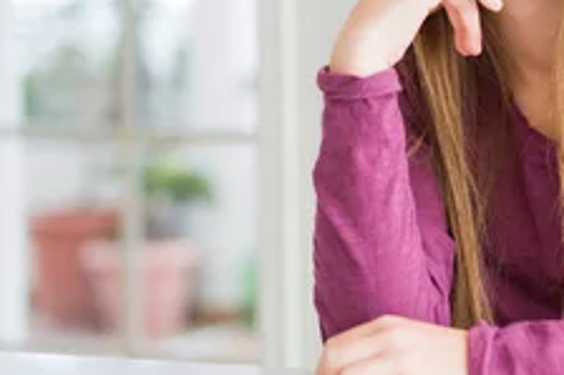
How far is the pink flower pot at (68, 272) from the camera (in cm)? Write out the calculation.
Endpoints: (76, 206), (76, 328)
Physical size ≈ 36.6 cm
Size in the image = 328 − 206 = 122 px
Focal length ≈ 1610 px
Depth = focal length × physical size ÷ size in the image = 1610 × 36.6 ÷ 122 = 483.0 cm
